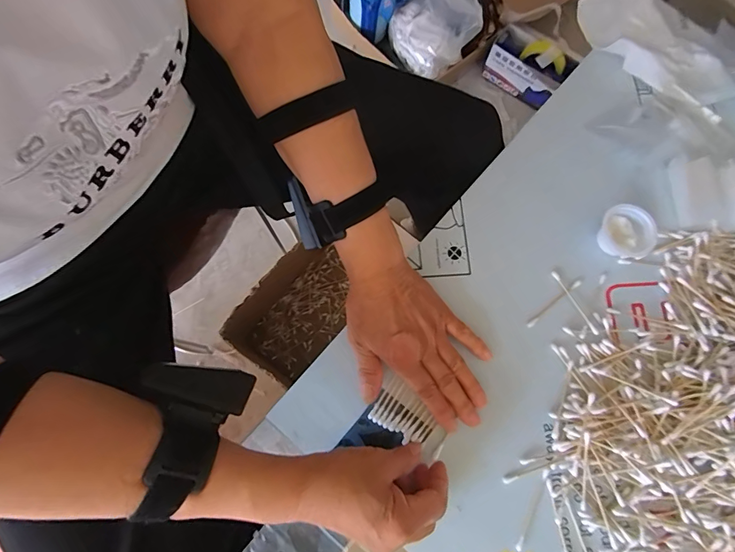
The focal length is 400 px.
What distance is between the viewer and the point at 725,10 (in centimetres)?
47.7

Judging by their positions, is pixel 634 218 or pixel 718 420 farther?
pixel 634 218

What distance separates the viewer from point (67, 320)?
13.58 inches

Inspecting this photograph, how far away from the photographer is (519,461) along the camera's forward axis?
358 mm

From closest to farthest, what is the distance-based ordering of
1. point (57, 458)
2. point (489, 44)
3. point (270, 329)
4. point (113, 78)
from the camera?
point (113, 78) → point (57, 458) → point (270, 329) → point (489, 44)

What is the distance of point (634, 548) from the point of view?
33.7 centimetres

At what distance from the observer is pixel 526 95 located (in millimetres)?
940

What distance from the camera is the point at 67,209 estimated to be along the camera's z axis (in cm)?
19.8

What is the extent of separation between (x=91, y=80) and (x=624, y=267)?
1.464 ft

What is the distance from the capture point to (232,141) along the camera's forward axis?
35.5 centimetres

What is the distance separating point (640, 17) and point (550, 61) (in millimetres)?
418

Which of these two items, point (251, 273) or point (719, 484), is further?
point (251, 273)

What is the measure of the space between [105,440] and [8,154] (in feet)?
0.519

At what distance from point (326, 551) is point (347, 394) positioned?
0.422ft

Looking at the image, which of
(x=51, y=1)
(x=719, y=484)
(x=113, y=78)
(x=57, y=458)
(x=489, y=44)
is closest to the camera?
(x=51, y=1)

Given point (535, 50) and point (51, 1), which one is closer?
point (51, 1)

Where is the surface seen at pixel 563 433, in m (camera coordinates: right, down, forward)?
(0.180, 0.144, 0.358)

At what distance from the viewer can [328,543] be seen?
34.1 centimetres

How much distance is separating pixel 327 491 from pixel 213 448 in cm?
8.1

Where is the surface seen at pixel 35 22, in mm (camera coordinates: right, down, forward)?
(-123, -94, 157)

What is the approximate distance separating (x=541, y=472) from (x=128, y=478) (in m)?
0.323

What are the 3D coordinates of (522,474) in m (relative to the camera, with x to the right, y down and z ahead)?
(0.140, 0.179, 0.354)

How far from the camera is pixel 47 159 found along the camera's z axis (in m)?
0.182
